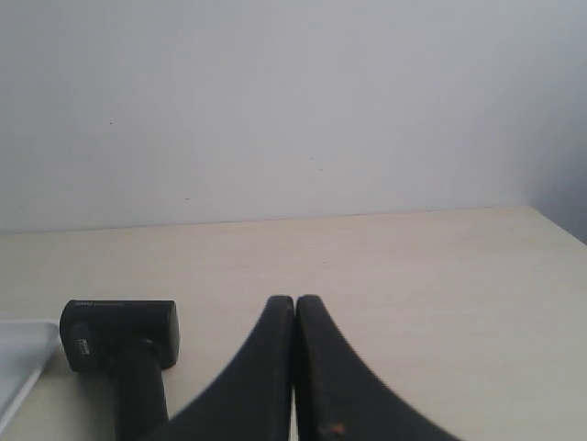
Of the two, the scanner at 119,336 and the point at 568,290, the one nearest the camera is the scanner at 119,336.
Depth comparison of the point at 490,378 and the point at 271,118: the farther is the point at 271,118.
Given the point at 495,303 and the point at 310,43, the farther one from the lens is the point at 310,43.
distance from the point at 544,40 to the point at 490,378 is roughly 44.5 centimeters
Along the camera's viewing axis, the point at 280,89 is 61.2 centimeters out.
